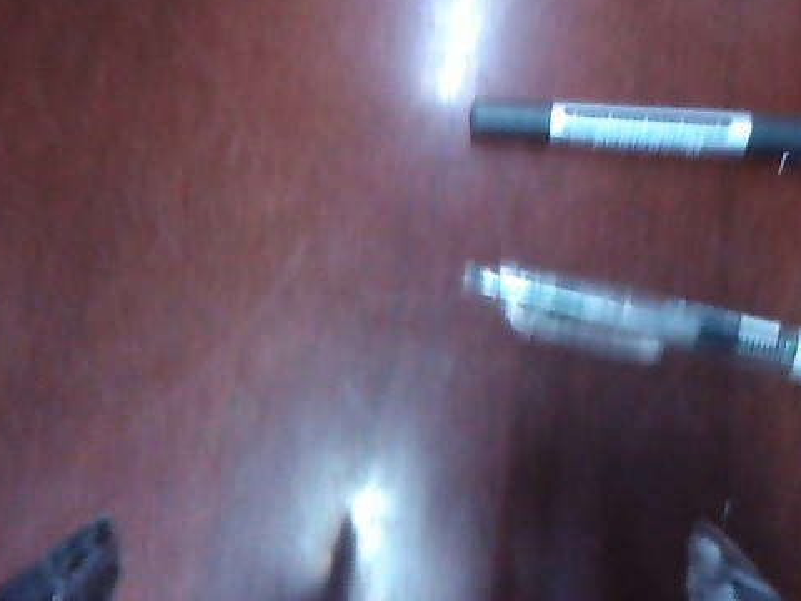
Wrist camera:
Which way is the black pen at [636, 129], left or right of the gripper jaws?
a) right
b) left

a

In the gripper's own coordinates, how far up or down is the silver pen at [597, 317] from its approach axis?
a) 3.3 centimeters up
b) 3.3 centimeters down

b

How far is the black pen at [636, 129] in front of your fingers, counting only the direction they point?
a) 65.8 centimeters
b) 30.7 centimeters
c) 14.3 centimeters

c

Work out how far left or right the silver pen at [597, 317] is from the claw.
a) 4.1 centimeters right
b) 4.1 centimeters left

a

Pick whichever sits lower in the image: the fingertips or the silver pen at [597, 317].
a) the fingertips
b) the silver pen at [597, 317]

a

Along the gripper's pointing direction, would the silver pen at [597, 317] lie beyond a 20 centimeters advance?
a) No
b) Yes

a

